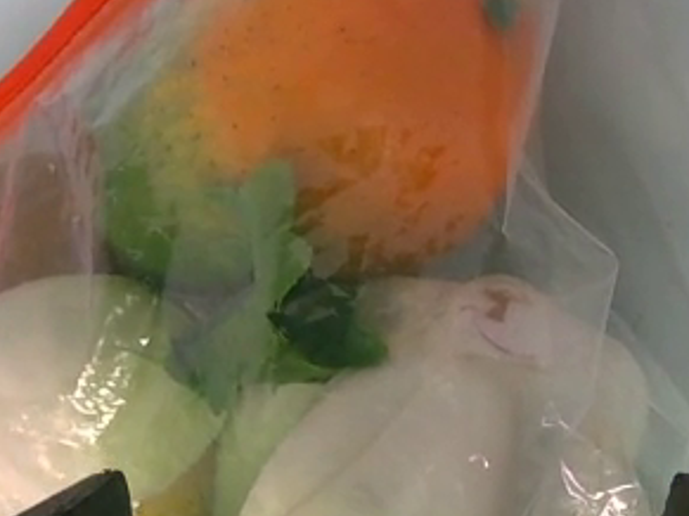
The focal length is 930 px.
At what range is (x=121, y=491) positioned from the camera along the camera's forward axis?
0.469 ft

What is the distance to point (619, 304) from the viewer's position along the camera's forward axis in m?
0.20

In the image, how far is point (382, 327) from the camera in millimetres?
161

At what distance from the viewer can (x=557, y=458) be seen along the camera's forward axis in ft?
0.51

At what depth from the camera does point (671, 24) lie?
171 millimetres

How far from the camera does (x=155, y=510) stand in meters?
0.18

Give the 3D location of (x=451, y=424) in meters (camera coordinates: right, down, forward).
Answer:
(0.018, 0.028, 0.153)

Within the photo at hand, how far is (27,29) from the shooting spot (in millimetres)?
265

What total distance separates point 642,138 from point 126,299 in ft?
0.35

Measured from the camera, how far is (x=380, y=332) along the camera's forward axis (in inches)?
6.33

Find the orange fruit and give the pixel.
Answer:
(346,81)

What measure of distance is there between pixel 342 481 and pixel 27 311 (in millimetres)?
85

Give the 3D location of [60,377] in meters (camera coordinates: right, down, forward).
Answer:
(-0.058, 0.025, 0.190)

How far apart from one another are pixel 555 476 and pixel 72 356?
3.92 inches
